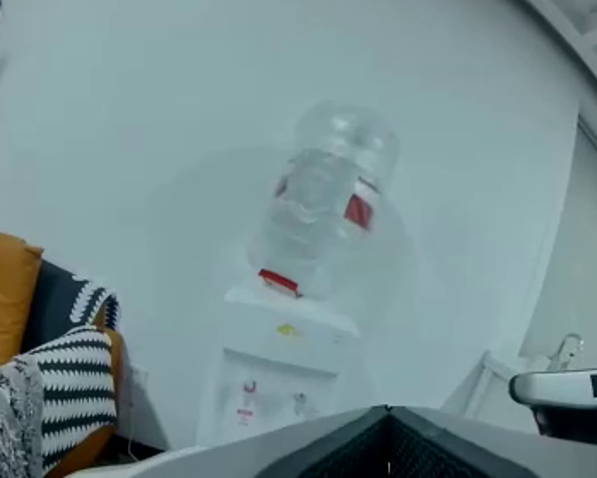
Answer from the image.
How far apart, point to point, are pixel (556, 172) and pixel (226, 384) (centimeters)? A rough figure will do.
170 centimeters
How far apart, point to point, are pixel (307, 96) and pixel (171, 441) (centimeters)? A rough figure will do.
133 centimeters
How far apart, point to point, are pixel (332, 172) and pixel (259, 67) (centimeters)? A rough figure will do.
58 centimeters
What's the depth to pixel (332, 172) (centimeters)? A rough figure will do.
58 centimeters
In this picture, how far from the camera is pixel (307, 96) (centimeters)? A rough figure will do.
88 centimeters
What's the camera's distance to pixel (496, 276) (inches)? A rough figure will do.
35 inches
